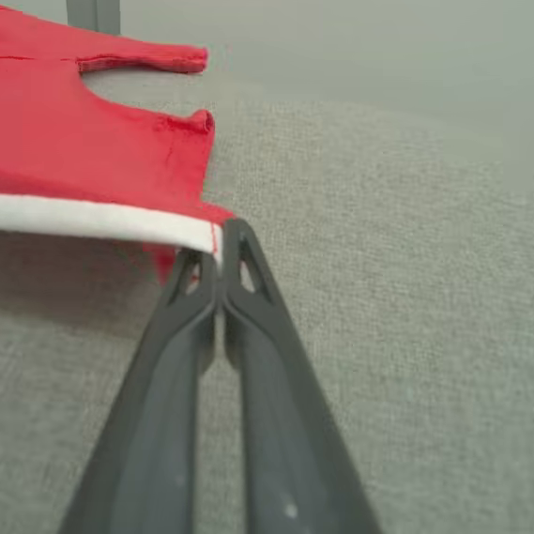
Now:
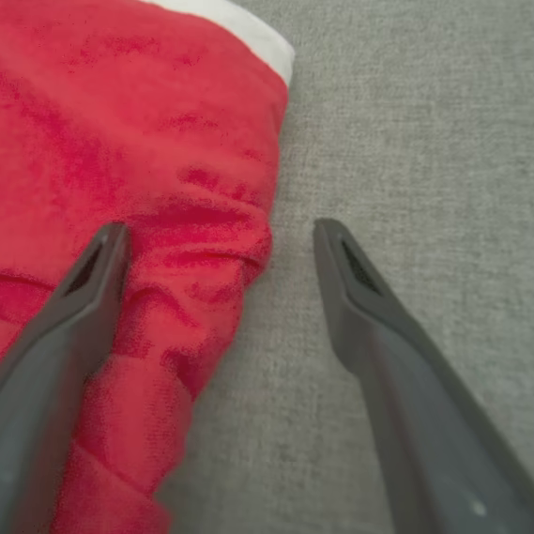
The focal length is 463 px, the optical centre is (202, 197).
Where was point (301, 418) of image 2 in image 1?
out of view
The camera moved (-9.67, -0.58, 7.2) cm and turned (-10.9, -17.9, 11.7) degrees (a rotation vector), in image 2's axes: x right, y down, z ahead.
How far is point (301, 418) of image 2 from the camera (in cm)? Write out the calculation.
In image 1: out of view, so can't triangulate
Depth by eye ~ 9.1 cm
